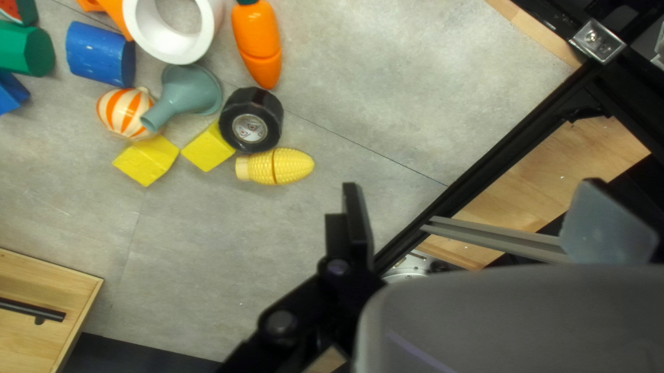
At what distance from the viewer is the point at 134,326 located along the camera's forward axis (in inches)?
26.37

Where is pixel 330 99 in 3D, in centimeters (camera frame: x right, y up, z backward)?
(0.1, 8.3, -34.6)

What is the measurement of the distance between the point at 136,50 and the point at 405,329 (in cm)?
33.8

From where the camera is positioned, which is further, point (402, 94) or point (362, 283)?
point (402, 94)

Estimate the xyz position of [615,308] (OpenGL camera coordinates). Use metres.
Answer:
(0.055, -0.023, -0.072)

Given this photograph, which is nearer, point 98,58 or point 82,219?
point 98,58

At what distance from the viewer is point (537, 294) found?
0.076 metres

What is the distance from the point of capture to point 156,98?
0.347 metres

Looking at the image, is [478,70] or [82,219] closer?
[478,70]

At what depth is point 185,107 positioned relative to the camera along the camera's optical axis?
1.067 ft

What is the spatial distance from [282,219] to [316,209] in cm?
4.7

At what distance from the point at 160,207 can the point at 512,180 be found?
16.02 inches

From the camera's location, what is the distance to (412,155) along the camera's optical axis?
0.389 m

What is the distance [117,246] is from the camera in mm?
508

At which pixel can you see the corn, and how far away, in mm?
(275, 167), 362 mm

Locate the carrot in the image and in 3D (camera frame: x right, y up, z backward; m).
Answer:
(259, 45), at (-0.053, 0.109, -0.281)

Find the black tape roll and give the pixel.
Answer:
[250, 121]

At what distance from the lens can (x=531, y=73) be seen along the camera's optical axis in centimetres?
32.3

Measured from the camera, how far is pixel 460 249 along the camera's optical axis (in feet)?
1.567

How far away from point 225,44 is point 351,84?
0.113 m
